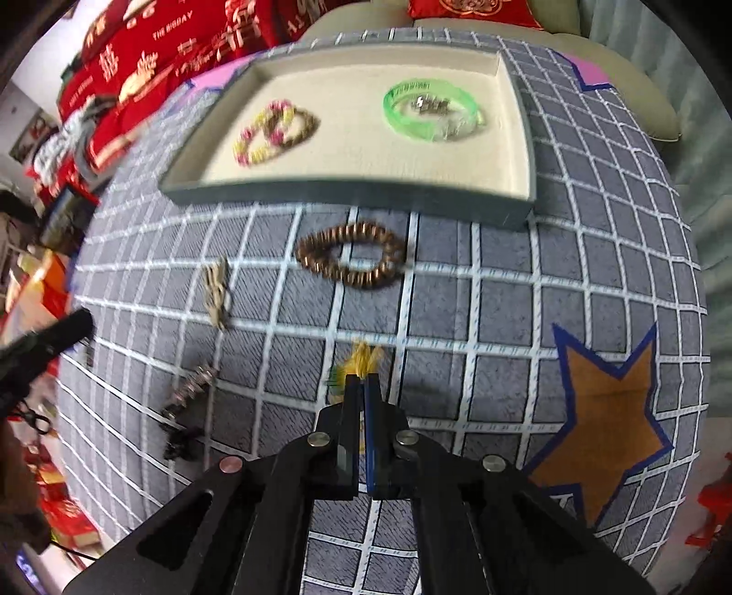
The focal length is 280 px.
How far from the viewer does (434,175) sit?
0.170 metres

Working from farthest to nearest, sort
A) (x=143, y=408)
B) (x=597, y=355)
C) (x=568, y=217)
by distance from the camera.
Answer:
(x=143, y=408) > (x=568, y=217) > (x=597, y=355)

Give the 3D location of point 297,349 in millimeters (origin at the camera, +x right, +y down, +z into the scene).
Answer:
(-36, 21, 162)

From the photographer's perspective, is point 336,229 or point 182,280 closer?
point 336,229

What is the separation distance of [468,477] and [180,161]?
0.309m

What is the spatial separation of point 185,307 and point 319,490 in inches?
7.12

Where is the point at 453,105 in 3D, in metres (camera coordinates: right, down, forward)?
(0.081, -0.177, 0.183)

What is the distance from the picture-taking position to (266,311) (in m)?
0.172

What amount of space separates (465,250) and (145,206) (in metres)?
0.332

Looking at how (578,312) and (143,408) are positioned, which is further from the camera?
(143,408)

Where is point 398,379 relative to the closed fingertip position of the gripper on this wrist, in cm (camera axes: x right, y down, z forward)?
(2.0, -0.1, 1.8)

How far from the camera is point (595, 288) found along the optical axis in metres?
0.134

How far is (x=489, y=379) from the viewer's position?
13.7 centimetres

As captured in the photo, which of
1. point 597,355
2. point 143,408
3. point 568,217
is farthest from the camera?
point 143,408

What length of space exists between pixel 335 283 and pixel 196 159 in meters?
0.208

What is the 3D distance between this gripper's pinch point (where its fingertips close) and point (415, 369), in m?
0.035

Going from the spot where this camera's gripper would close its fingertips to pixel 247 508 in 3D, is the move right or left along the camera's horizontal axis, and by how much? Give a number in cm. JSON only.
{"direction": "left", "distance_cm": 3.1}

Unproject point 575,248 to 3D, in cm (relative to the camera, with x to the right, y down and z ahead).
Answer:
(14.4, -4.3, 14.2)

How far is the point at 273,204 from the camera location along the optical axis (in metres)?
0.192

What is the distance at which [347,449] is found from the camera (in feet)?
0.251

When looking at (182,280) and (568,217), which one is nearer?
(568,217)

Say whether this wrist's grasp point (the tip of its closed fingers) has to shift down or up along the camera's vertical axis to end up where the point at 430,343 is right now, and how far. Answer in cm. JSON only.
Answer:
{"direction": "up", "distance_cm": 2.0}

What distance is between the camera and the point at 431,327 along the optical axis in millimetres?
150

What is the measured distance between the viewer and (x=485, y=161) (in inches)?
6.55

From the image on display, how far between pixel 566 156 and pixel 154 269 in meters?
0.373

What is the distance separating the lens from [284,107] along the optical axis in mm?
195

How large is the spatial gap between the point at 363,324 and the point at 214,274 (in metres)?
0.118
